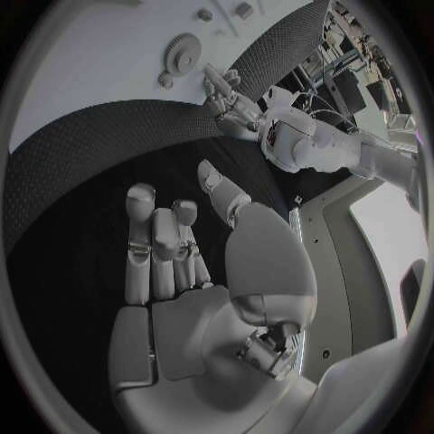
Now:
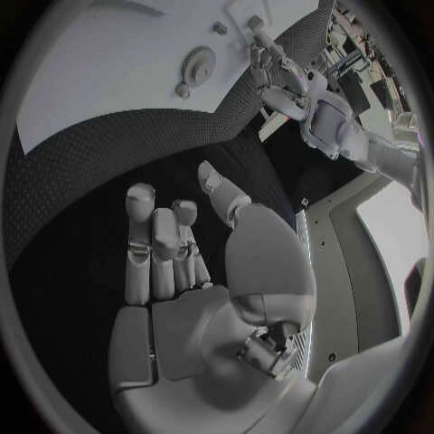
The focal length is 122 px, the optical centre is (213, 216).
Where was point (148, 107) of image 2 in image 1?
[131, 97]
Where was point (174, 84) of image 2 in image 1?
[157, 73]
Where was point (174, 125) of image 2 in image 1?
[159, 116]
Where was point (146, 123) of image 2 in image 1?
[130, 114]
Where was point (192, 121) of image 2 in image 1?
[178, 113]
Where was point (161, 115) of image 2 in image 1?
[145, 106]
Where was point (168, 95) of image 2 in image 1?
[151, 85]
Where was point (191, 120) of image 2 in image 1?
[177, 112]
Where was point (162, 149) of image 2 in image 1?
[148, 141]
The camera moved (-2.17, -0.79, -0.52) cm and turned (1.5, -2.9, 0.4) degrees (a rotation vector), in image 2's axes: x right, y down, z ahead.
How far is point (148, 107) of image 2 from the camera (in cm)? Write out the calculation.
Same point in image 1: (131, 97)
Lens distortion: too large to triangulate
Depth ≈ 14.7 cm
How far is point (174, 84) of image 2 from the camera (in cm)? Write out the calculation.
Same point in image 1: (157, 73)
Lens distortion: too large to triangulate
Depth ≈ 14.4 cm
